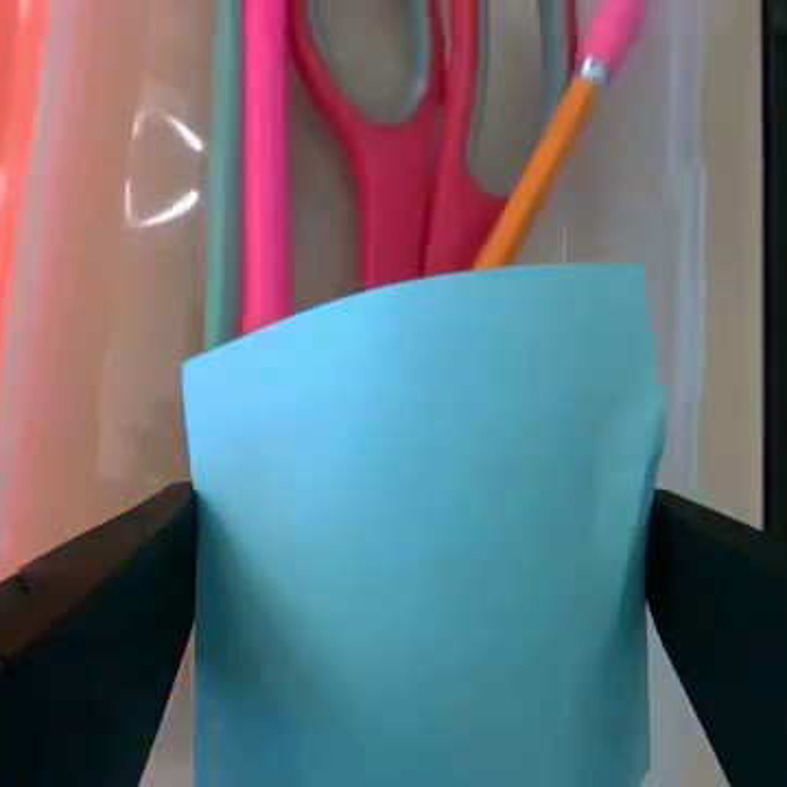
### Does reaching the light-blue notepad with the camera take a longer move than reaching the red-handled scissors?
no

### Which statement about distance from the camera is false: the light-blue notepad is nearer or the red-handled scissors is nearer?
the red-handled scissors is nearer

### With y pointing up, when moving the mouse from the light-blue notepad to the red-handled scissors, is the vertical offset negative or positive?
positive

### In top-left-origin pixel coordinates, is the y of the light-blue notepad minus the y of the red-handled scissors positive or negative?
positive

